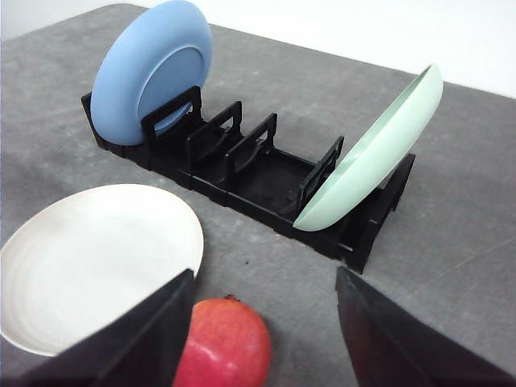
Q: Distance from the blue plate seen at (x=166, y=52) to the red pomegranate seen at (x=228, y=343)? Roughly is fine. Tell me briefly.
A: Approximately 12 inches.
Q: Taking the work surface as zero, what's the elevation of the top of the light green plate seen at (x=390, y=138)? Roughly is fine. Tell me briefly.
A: Its top is 7 inches up.
